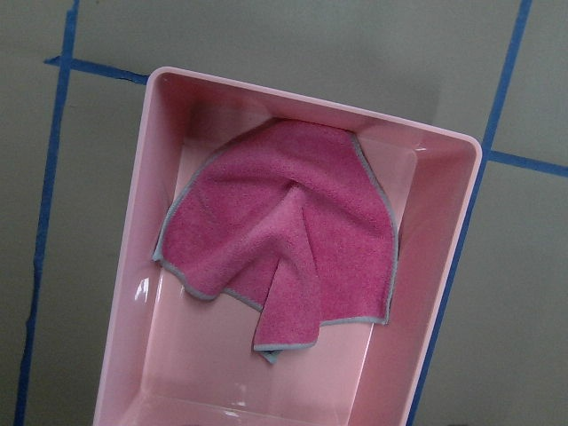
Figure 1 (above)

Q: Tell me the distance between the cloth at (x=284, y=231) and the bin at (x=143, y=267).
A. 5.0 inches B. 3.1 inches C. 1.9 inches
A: A. 5.0 inches
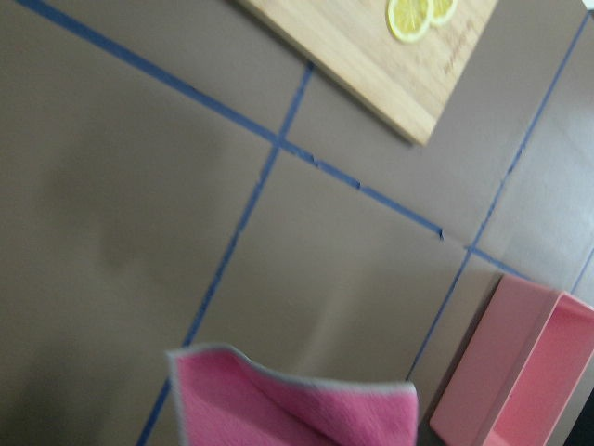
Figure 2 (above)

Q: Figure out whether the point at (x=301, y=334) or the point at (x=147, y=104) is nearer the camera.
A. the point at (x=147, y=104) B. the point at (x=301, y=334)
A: A. the point at (x=147, y=104)
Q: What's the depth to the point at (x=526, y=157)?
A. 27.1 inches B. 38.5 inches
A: A. 27.1 inches
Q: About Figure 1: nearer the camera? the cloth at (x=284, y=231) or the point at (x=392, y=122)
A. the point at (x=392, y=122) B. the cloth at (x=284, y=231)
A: A. the point at (x=392, y=122)
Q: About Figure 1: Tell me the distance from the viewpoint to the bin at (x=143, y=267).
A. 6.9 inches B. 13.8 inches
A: B. 13.8 inches
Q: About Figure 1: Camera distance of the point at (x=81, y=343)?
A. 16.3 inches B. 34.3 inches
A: A. 16.3 inches
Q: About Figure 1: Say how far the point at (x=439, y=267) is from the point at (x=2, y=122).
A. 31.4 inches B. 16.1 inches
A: B. 16.1 inches
